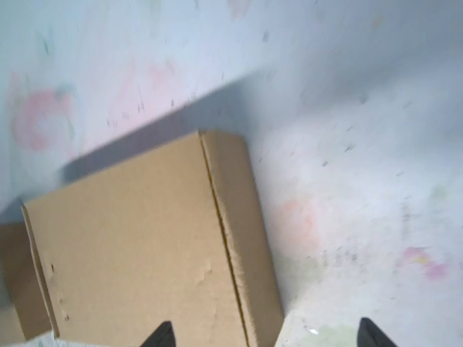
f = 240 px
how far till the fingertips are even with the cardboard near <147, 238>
10.5 cm
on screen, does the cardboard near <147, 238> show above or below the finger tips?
above
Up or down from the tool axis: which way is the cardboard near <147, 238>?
down
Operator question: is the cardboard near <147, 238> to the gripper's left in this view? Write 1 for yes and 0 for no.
1
